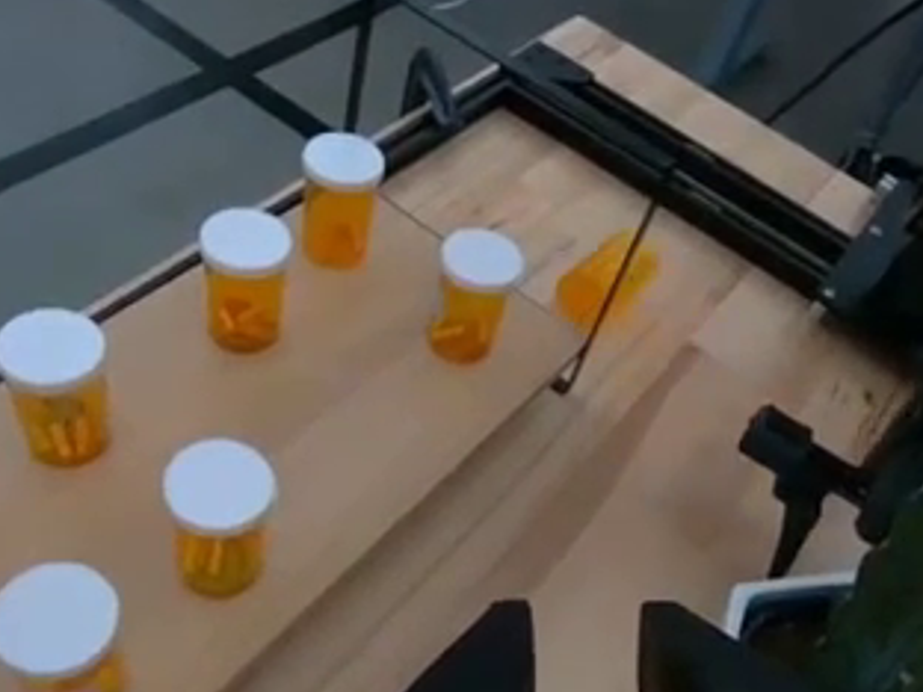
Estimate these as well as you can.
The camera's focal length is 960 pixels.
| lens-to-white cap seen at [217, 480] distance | 40 cm |
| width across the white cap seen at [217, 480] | 5 cm |
